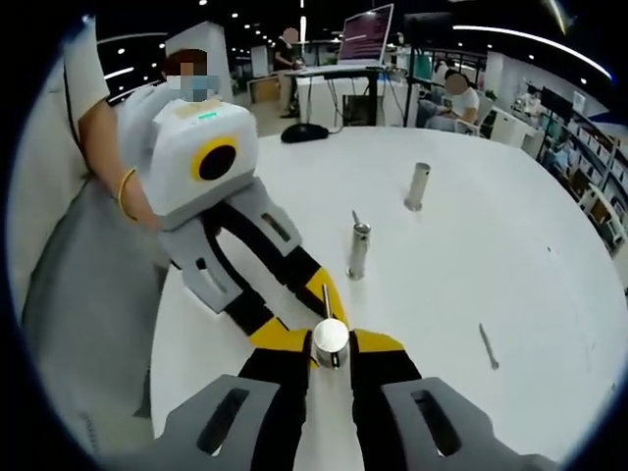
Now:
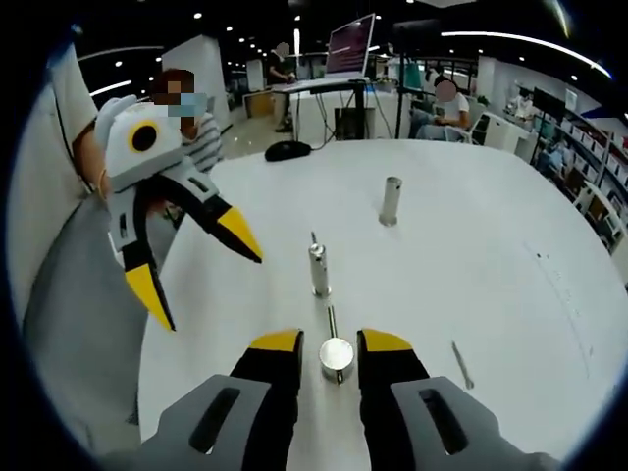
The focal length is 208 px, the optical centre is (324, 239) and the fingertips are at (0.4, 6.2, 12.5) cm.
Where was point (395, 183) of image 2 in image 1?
[425, 169]
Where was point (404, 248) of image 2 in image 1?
[428, 233]
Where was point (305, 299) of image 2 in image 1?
[339, 280]
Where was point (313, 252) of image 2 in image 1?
[358, 231]
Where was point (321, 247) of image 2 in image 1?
[365, 226]
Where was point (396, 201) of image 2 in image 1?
[423, 187]
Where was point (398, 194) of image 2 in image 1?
[426, 180]
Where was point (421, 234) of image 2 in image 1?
[444, 220]
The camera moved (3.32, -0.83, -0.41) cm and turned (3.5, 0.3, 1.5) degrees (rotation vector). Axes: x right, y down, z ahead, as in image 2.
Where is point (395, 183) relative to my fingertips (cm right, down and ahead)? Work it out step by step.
Match in image 1: (425, 169)
Lens distortion: too large to triangulate
Depth ≈ 22.9 cm
Right of the camera ≈ 8.4 cm
Down from the camera ≈ -6.5 cm
From the fingertips = (right, down, depth) − fingertips = (8.4, -6.5, 22.9) − (0.4, 6.2, 12.5) = (8.0, -12.7, 10.4) cm
Is that point where the fingertips would close? no
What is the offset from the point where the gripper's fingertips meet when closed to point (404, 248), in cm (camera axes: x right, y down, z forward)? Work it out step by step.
Match in image 1: (428, 233)
Lens distortion: too large to triangulate
Depth ≈ 24.1 cm
Right of the camera ≈ 9.8 cm
Down from the camera ≈ 1.1 cm
From the fingertips = (right, down, depth) − fingertips = (9.8, 1.1, 24.1) − (0.4, 6.2, 12.5) = (9.4, -5.1, 11.6) cm
Is that point where the fingertips would close? no
